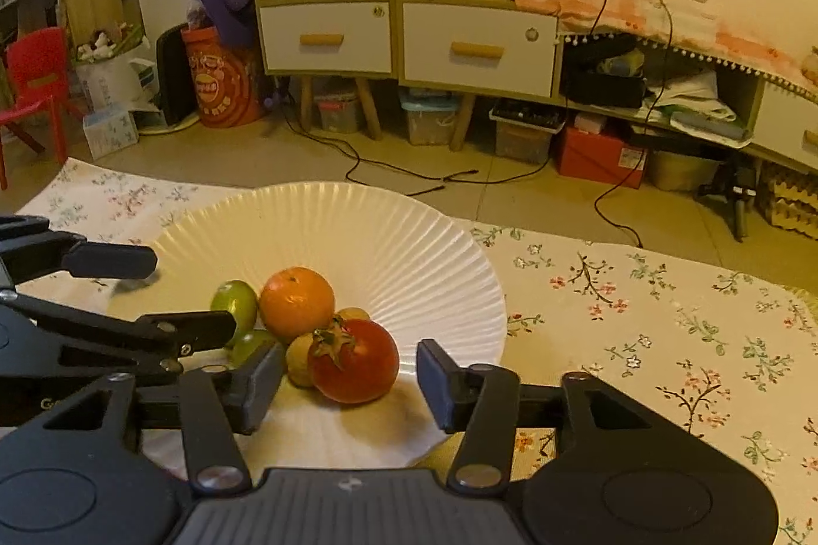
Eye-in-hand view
Prompt: What distance separates the red tomato at (x=353, y=355) from the camera?
Response: About 0.173m

Prompt: Ranking the big white ribbed plate at (x=392, y=257) and the small tan-yellow round fruit at (x=297, y=353) by distance from the camera, which comes out farther?
Response: The big white ribbed plate

Prompt: Measure the width of the red tomato at (x=353, y=355) from the image.
Response: About 0.038m

Prompt: how far is the big white ribbed plate at (x=392, y=257) from the red tomato at (x=353, y=355) in real life
Response: About 0.098m

